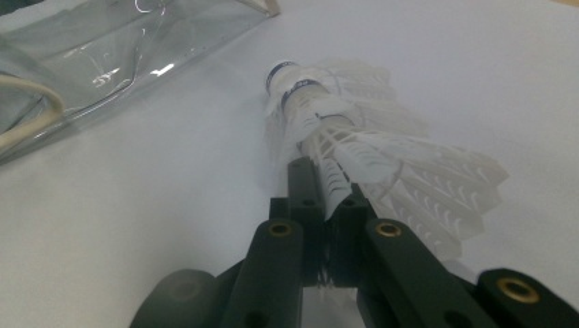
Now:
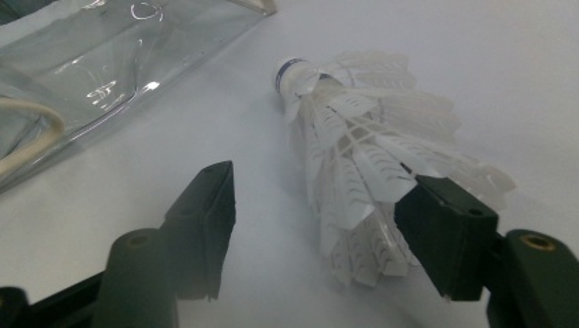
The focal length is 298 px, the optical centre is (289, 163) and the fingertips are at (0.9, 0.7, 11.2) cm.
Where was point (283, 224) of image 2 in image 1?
[255, 217]
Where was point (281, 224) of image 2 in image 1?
[254, 217]
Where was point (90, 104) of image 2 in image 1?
[90, 89]
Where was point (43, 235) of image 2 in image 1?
[32, 208]
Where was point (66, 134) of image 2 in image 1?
[64, 115]
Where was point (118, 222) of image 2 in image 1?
[103, 201]
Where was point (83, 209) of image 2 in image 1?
[73, 187]
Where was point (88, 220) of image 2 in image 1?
[75, 198]
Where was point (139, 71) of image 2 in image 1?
[139, 62]
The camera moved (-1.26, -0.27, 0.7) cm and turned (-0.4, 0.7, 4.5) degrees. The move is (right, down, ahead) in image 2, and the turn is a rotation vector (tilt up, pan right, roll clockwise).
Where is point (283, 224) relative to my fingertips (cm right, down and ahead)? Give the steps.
Match in image 1: (255, 217)
Lens distortion: small
Corrected for the turn = (255, 217) rotated by (0.4, -0.7, -4.5) degrees = (256, 218)
Parallax in x = 256 - 283 = -27 px
Pixels from centre = 256 - 289 = -33 px
Depth = (focal length × move right - pixels from centre × move ahead) / parallax = (298 × (-1.26) - (-33) × 0.7) / (-27) = (-375.48 - (-23.1)) / (-27) = -352.38 / (-27) = 13.1 cm
Right of the camera = (x - centre x) × depth / focal length = (283 - 289) × 13.1 / 298 = -0.3 cm
Down from the camera = (y - centre y) × depth / focal length = (224 - 163) × 13.1 / 298 = 2.7 cm
Offset = (right, down, depth) - fingertips = (-0.3, 2.7, 13.1) - (0.9, 0.7, 11.2) = (-1.2, 2.0, 1.9) cm
Between the fingers? no
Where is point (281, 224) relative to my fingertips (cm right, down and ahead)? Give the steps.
Match in image 1: (254, 217)
Lens distortion: small
Corrected for the turn = (254, 217) rotated by (0.4, -0.7, -4.5) degrees = (255, 218)
Parallax in x = 255 - 281 = -26 px
Pixels from centre = 255 - 289 = -34 px
Depth = (focal length × move right - pixels from centre × move ahead) / parallax = (298 × (-1.26) - (-34) × 0.7) / (-26) = (-375.48 - (-23.8)) / (-26) = -351.68 / (-26) = 13.5 cm
Right of the camera = (x - centre x) × depth / focal length = (281 - 289) × 13.5 / 298 = -0.4 cm
Down from the camera = (y - centre y) × depth / focal length = (224 - 163) × 13.5 / 298 = 2.8 cm
Offset = (right, down, depth) - fingertips = (-0.4, 2.8, 13.5) - (0.9, 0.7, 11.2) = (-1.3, 2.1, 2.3) cm
Between the fingers? no
